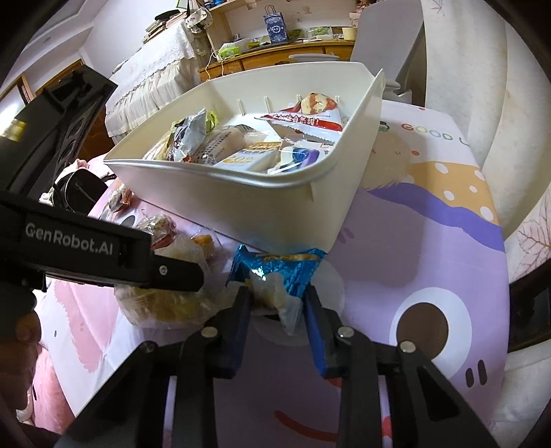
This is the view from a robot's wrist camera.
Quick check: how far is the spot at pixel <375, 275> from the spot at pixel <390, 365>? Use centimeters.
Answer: about 7.5 cm
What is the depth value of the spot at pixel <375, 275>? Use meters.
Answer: about 0.131 m
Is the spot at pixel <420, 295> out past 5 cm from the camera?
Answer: yes
